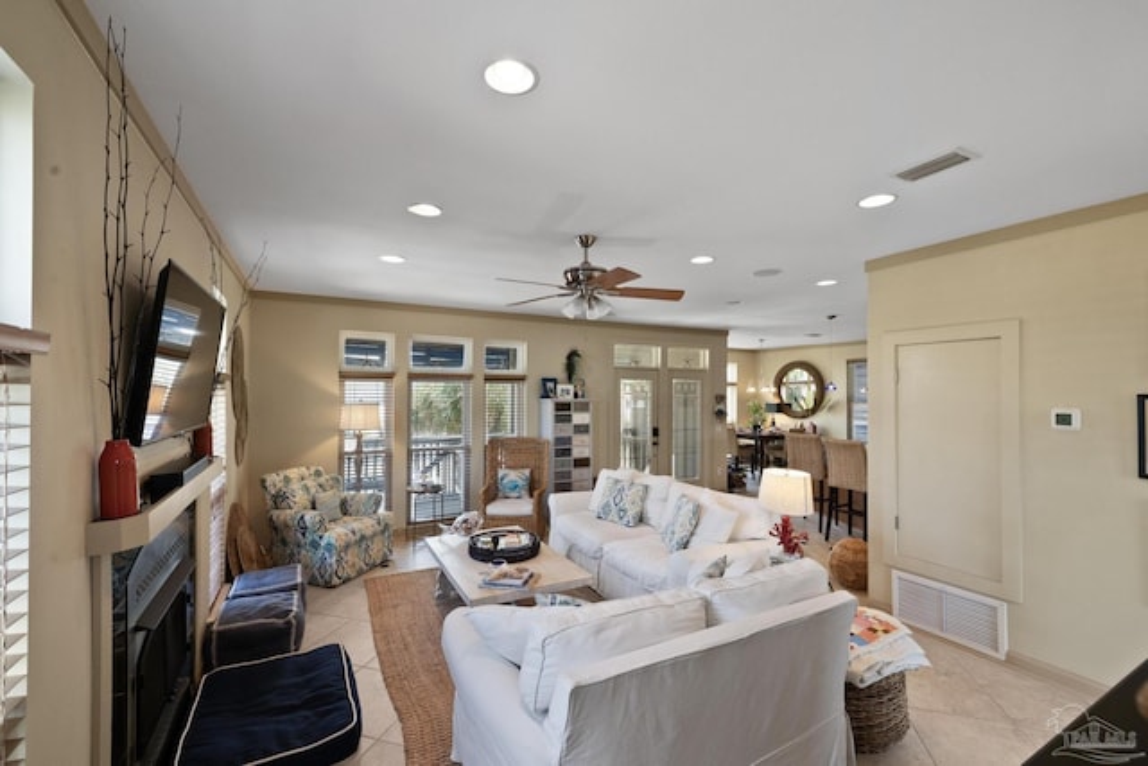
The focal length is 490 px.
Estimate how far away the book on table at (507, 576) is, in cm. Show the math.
Edges: (484, 577), (535, 575)
Physical size ≈ 31.8 cm
Apparent size = √((535 − 484)² + (577 − 575)²) = 51 px
Distance from the camera = focal length × physical size ÷ apparent size = 490 × 31.8 ÷ 51 = 305.5 cm
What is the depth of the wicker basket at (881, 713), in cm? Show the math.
Edges: (877, 681), (877, 753)
Physical size ≈ 32.7 cm
Apparent size = 753 − 681 = 72 px
Distance from the camera = focal length × physical size ÷ apparent size = 490 × 32.7 ÷ 72 = 222.5 cm
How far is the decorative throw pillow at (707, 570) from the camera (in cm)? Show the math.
Edges: (687, 579), (729, 563)
Physical size ≈ 22.1 cm
Apparent size = √((729 − 687)² + (579 − 563)²) = 45 px
Distance from the camera = focal length × physical size ÷ apparent size = 490 × 22.1 ÷ 45 = 240.6 cm
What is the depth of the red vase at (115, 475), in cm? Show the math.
Edges: (116, 439), (119, 519)
Physical size ≈ 23.0 cm
Apparent size = √((119 − 116)² + (519 − 439)²) = 80 px
Distance from the camera = focal length × physical size ÷ apparent size = 490 × 23.0 ÷ 80 = 140.9 cm
